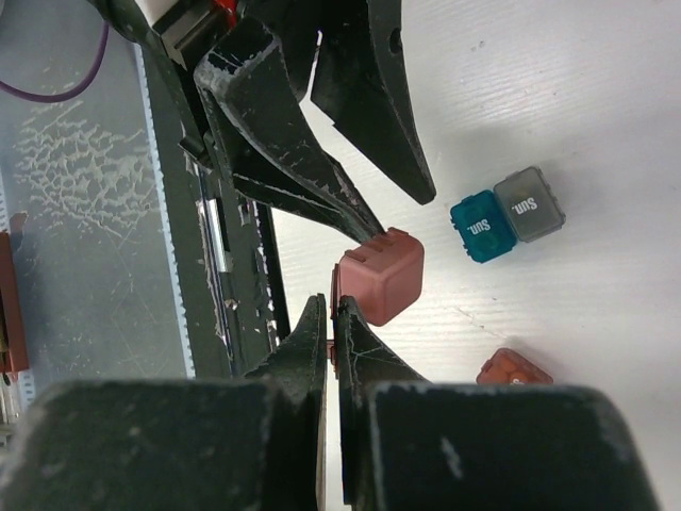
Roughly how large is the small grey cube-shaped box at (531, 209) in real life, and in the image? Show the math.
True size ≈ 3.8 cm
Endpoints: (513, 175), (545, 234)
Size in pixels = √((545 − 513)² + (234 − 175)²) = 67 px
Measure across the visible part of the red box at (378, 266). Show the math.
True size ≈ 3.2 cm
Endpoints: (362, 245), (409, 306)
Size in pixels = √((409 − 362)² + (306 − 245)²) = 77 px
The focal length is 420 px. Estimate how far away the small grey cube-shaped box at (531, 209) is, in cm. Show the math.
Distance from the camera = focal length × true size ÷ size in pixels = 420 × 3.8 ÷ 67 = 23.8 cm
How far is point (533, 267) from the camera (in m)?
0.259
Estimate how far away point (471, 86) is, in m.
0.270
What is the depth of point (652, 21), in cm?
22.1
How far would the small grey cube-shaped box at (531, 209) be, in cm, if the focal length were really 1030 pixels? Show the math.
Distance from the camera = focal length × true size ÷ size in pixels = 1030 × 3.8 ÷ 67 = 58.4 cm
